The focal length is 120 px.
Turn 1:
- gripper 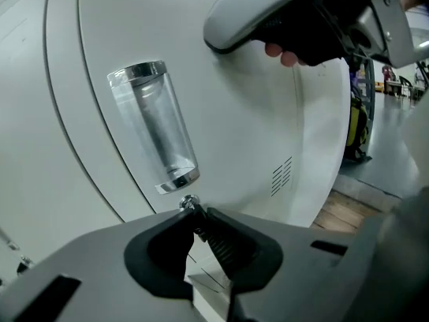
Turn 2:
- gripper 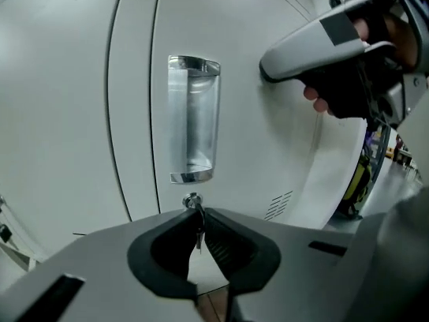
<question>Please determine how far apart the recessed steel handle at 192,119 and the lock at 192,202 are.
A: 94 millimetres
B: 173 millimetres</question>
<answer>A</answer>
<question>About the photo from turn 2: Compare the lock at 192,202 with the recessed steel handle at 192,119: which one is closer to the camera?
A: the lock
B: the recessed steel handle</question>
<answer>B</answer>
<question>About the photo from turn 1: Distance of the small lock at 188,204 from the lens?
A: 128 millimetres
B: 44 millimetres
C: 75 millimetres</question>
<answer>A</answer>
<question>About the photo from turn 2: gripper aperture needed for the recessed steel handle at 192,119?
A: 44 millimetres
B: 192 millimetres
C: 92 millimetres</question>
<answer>A</answer>
